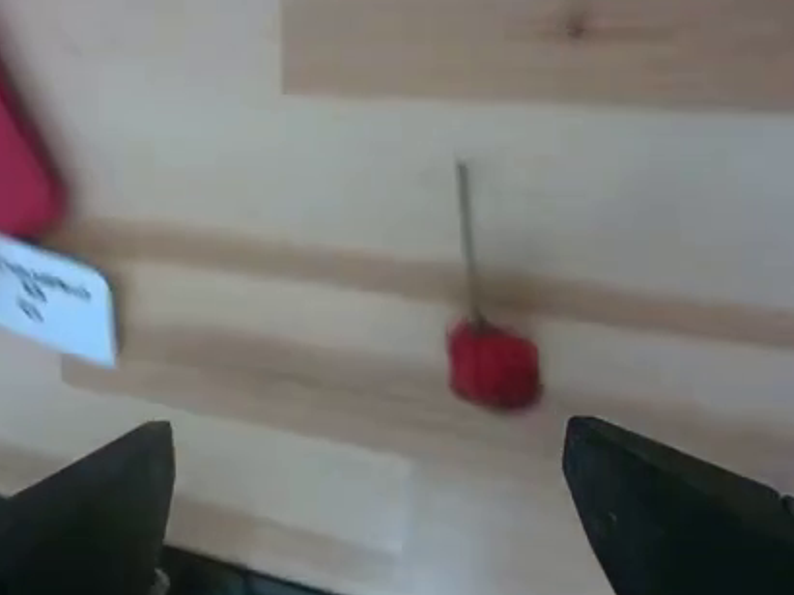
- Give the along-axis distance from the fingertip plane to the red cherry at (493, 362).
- 2.0 centimeters.
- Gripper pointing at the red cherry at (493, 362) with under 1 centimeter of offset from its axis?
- Nope.
